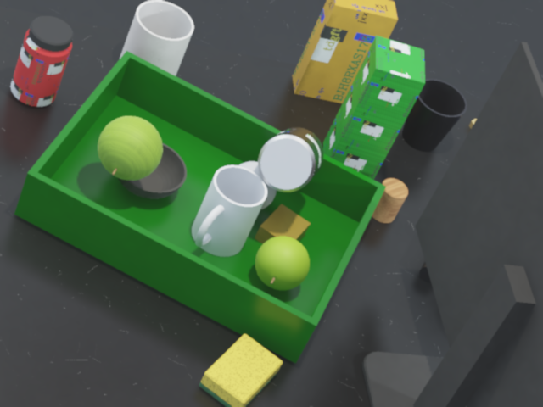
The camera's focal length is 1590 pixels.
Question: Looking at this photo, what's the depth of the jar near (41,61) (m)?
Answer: 2.09

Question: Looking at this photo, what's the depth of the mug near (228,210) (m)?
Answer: 2.01

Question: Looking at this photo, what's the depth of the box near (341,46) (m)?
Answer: 2.29

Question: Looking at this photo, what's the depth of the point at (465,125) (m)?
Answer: 2.44

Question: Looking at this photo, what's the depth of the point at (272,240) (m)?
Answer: 2.03

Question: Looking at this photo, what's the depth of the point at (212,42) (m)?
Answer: 3.86

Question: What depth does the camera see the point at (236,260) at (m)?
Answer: 2.07

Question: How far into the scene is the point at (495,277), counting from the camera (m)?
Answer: 1.82

